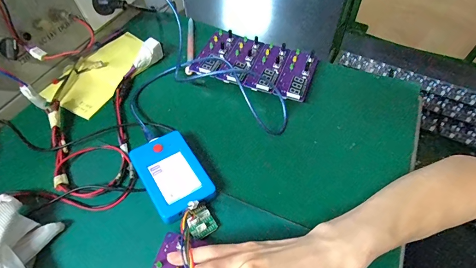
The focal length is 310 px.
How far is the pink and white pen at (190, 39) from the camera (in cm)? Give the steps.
Edge pixels: (190, 17), (190, 60)
Physical size across the view ≈ 7.9 cm
Size in pixels = 60 − 17 = 43 px
Distance = focal length × physical size ÷ size in pixels = 310 × 7.9 ÷ 43 = 57.0 cm
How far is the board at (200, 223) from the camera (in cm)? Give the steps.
Edge pixels: (191, 210), (207, 236)
Physical size across the view ≈ 3.4 cm
Size in pixels = √((207 − 191)² + (236 − 210)²) = 31 px
Distance = focal length × physical size ÷ size in pixels = 310 × 3.4 ÷ 31 = 34.0 cm
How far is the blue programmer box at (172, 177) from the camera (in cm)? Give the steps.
Edge pixels: (136, 147), (177, 220)
Physical size across the view ≈ 10.1 cm
Size in pixels = √((177 − 136)² + (220 − 147)²) = 84 px
Distance = focal length × physical size ÷ size in pixels = 310 × 10.1 ÷ 84 = 37.3 cm
